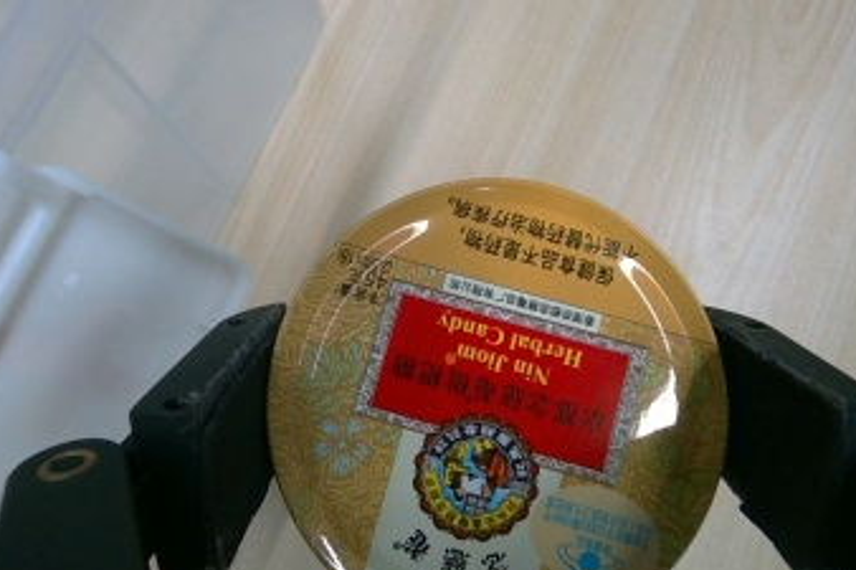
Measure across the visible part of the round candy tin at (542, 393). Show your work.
Real size ≈ 6.5 cm
Endpoints: (272, 393), (723, 393)
Apparent size = 723 - 272 = 451 px
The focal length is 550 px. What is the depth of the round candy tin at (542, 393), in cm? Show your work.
Distance = focal length * real size / apparent size = 550 * 6.5 / 451 = 7.9 cm
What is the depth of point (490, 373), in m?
0.078
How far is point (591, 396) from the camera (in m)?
0.077
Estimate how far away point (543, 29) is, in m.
0.202
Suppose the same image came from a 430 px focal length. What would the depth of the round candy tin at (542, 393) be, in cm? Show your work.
Distance = focal length * real size / apparent size = 430 * 6.5 / 451 = 6.2 cm
